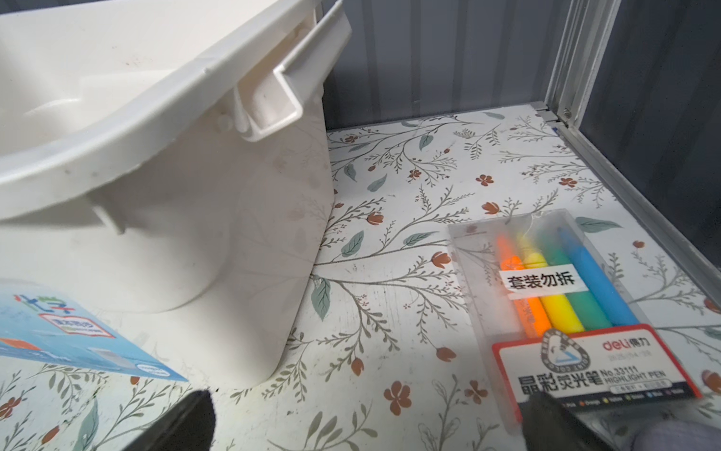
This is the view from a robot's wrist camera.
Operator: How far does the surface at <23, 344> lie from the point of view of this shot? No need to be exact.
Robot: about 20 cm
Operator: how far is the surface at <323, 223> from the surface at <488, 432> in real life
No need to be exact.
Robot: about 18 cm
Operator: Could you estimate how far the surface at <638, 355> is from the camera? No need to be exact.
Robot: about 17 cm
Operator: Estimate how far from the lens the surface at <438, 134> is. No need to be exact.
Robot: about 39 cm
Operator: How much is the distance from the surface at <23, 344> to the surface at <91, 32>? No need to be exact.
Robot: about 24 cm
